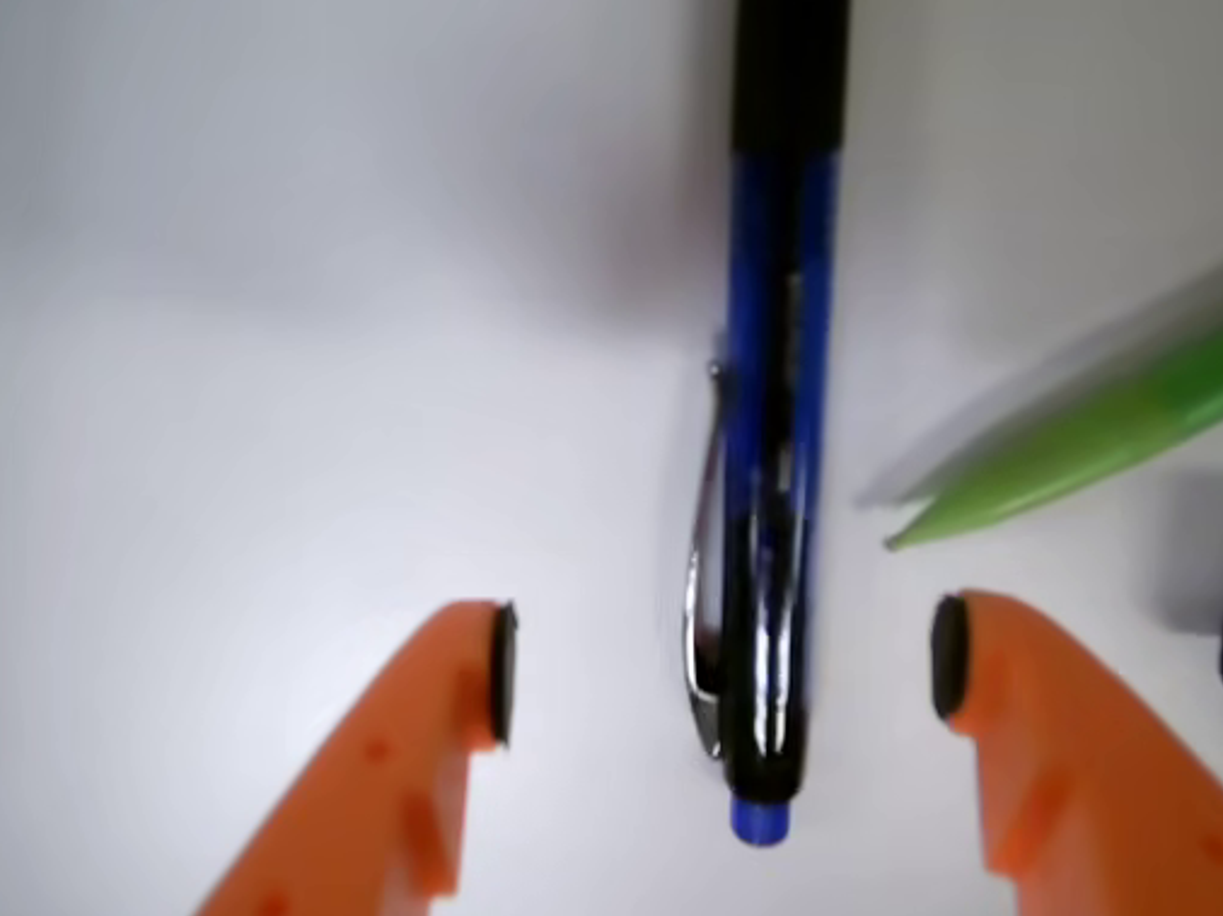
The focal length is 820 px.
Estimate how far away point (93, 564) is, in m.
0.096
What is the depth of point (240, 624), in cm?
9.8
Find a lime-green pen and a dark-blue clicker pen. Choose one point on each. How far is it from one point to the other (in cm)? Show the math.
Lime-green pen: pixel (1158, 416), depth ≈ 8.4 cm
Dark-blue clicker pen: pixel (774, 525), depth ≈ 8.8 cm
Offset across the image ≈ 4.0 cm
Depth offset = 8.8 - 8.4 = 0.4 cm
Straight-line distance = sqrt(offset across the image^2 + depth offset^2) = sqrt(4.0^2 + 0.4^2) = 4.0 cm
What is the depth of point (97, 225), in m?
0.084
